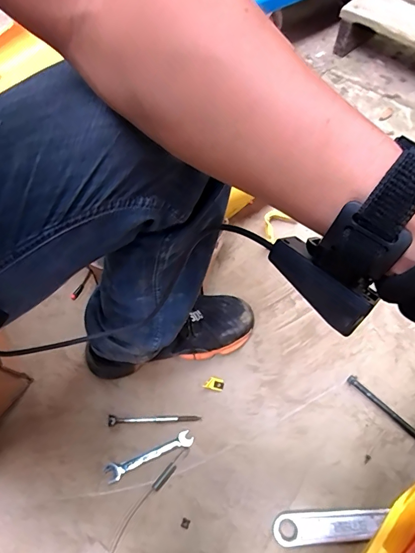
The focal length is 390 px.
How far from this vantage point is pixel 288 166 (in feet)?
0.630

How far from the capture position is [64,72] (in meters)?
0.266

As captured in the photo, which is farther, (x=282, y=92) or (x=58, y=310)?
(x=58, y=310)

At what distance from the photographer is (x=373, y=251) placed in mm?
187

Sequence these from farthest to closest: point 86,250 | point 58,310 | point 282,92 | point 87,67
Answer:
1. point 58,310
2. point 86,250
3. point 87,67
4. point 282,92

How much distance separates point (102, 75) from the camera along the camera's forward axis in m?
0.207

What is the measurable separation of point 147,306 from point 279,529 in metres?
0.354

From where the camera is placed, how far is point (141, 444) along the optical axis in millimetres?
574

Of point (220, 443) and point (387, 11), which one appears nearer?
point (220, 443)

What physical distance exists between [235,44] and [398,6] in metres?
1.117

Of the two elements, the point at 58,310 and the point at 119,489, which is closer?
the point at 119,489

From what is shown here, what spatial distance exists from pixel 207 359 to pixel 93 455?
22.1 cm

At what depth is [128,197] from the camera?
0.948 ft

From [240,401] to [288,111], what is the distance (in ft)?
1.676

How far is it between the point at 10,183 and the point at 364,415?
0.574 metres

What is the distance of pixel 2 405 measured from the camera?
562 mm

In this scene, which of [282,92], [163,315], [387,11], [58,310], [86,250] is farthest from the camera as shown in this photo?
[387,11]

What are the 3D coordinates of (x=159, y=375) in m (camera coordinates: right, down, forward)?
(-0.078, 0.161, 0.633)

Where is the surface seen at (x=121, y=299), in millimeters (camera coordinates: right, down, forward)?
(-103, 28, 464)

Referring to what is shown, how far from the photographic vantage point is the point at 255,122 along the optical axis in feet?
0.612

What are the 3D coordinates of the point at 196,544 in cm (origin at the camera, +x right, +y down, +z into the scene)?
(-1.5, 35.8, 51.8)

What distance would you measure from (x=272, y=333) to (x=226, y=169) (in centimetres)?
49.5

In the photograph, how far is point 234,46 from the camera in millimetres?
181
